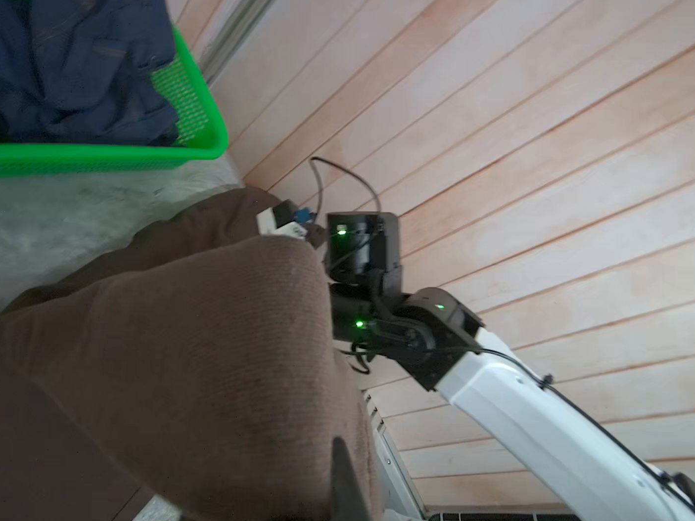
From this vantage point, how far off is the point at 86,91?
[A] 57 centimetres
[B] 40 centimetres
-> B
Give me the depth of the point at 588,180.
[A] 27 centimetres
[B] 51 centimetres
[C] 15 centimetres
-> B
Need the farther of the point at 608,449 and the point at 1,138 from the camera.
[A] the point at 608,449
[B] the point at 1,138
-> B
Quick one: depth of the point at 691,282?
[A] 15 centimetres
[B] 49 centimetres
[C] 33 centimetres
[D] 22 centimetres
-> B
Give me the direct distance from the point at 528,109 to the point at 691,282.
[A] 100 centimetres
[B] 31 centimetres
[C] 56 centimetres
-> B
